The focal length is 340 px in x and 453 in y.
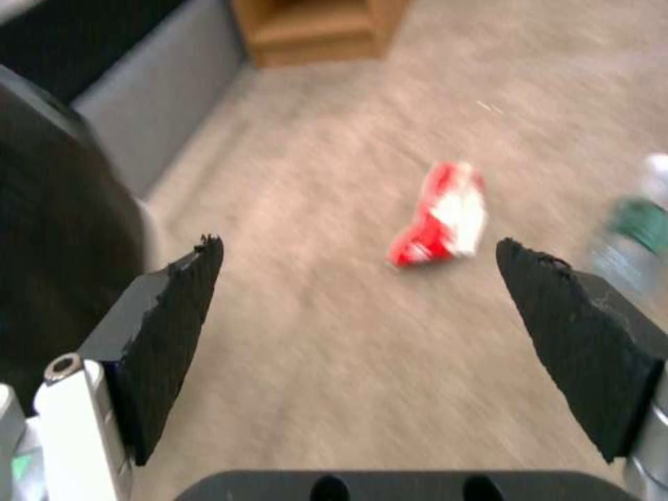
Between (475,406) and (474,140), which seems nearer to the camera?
(475,406)

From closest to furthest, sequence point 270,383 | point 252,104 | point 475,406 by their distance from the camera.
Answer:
point 475,406, point 270,383, point 252,104

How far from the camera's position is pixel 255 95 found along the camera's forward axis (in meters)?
0.916

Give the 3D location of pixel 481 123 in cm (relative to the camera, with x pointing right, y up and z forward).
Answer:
(25.8, 17.1, 59.6)

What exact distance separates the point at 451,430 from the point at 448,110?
45.9 cm

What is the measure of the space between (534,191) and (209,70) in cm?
82.1

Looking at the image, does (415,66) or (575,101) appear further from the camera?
(415,66)

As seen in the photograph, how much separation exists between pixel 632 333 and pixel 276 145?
72.9 cm

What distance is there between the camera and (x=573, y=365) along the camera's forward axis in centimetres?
8.9

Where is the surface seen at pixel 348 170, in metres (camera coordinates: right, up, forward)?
(0.027, 0.114, 0.631)

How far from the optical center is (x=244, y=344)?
19.04 inches

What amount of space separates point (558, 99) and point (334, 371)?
1.673 ft

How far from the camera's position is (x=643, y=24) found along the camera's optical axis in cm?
61.3

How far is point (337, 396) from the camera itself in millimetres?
403

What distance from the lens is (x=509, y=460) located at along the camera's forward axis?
0.321 meters

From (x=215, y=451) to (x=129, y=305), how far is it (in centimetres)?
37.7

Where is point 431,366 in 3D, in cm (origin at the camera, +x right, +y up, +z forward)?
(11.1, -9.8, 39.1)

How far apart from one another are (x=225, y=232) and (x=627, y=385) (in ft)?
2.058

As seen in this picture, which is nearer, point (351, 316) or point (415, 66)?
point (351, 316)

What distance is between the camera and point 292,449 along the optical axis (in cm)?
38.4

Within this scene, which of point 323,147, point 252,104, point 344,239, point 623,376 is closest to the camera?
point 623,376

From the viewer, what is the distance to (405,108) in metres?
0.686

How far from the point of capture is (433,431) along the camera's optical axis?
0.354 meters
